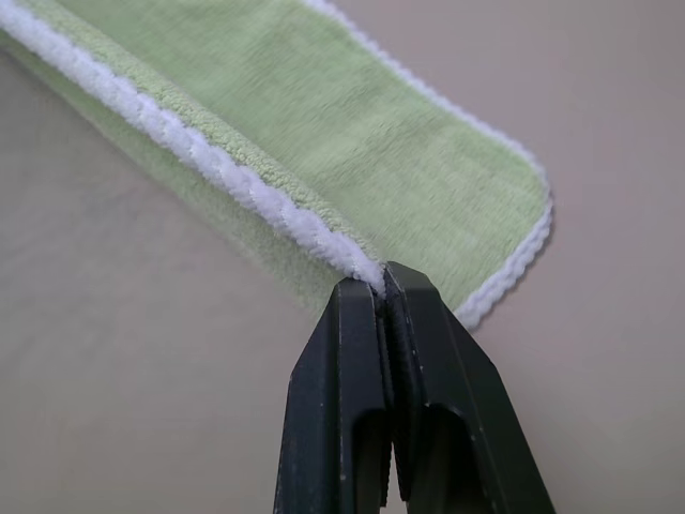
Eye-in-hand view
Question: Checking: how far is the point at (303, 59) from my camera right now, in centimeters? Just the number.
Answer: 19.5

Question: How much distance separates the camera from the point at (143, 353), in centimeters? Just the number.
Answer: 14.1

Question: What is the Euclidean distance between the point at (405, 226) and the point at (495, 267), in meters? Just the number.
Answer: 0.038

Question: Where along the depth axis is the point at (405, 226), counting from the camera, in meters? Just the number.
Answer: 0.159

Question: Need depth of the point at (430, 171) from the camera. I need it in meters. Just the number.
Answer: 0.176

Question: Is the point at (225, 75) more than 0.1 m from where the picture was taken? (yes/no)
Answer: Yes.

